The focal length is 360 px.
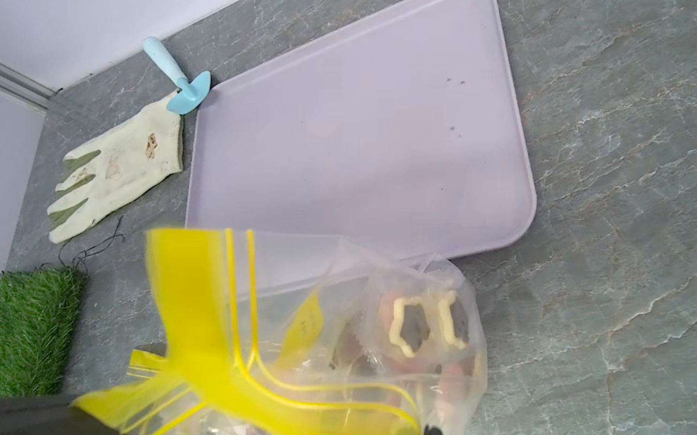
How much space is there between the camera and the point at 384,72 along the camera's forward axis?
15.52 inches

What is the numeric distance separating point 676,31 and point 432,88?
20.3cm

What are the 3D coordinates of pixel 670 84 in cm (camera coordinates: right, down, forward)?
(24.9, -9.7, 24.7)

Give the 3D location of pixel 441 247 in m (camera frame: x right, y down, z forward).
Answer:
(0.081, 0.024, 0.299)

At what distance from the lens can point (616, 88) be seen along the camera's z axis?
26.7cm

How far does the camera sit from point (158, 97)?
0.604m

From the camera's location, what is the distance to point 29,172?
0.753 meters

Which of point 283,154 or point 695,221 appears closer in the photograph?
point 695,221

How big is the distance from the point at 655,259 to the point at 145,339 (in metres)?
0.511

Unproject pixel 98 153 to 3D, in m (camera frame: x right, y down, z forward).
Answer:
(-0.359, -0.084, 0.621)

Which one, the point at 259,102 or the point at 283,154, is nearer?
the point at 283,154

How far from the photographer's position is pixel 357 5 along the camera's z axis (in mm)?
454

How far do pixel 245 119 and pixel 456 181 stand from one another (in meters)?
0.287

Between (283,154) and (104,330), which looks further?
(104,330)

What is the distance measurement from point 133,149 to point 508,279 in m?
0.538

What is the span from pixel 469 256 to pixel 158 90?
53.2 centimetres

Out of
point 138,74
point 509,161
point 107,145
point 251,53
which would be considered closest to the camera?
point 509,161

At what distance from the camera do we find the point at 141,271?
497 mm

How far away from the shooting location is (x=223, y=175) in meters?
0.469

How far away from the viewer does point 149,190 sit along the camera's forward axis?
542mm

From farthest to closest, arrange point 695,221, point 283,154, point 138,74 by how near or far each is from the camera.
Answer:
point 138,74
point 283,154
point 695,221

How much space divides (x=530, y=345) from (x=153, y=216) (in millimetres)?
477

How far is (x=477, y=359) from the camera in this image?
0.257 metres
